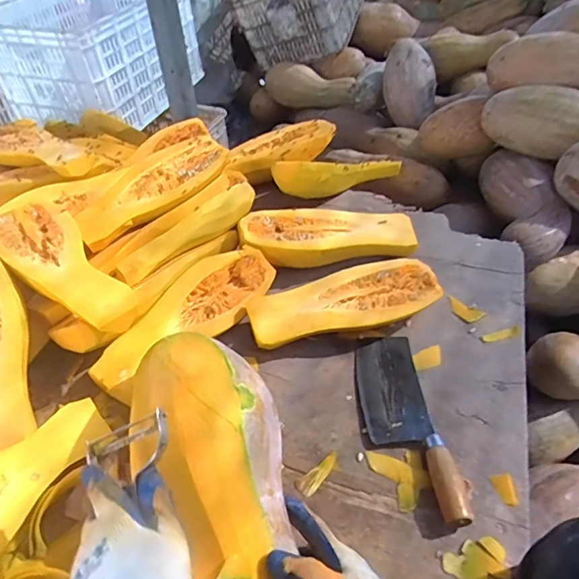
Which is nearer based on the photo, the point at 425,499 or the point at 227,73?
the point at 425,499

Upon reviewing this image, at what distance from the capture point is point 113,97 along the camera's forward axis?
1218mm

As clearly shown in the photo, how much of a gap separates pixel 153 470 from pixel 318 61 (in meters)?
1.782

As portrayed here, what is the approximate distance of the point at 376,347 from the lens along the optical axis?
69.4cm

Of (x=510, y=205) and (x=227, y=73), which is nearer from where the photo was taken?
(x=510, y=205)

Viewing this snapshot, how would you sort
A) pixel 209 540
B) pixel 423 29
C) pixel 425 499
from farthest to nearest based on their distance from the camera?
1. pixel 423 29
2. pixel 425 499
3. pixel 209 540

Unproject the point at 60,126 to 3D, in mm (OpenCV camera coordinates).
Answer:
(-504, -359, 1025)

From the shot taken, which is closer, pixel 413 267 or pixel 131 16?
pixel 413 267

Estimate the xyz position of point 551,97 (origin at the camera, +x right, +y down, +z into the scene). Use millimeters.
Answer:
(550, -403, 974)

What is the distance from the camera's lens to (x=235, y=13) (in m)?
1.766

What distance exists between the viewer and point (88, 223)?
759 millimetres

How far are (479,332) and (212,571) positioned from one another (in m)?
0.506

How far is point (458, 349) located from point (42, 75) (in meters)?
1.209

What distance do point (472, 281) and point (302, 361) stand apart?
326 mm

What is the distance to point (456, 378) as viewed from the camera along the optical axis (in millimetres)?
654

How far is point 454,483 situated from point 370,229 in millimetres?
440

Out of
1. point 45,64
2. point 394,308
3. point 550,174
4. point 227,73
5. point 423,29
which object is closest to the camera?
point 394,308

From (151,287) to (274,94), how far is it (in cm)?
141.2

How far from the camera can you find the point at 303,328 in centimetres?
66.7

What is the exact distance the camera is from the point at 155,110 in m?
1.388

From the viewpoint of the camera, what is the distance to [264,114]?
1908mm

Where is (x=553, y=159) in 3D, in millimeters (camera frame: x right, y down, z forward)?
(569, -279, 1001)

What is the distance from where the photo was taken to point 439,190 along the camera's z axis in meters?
1.130
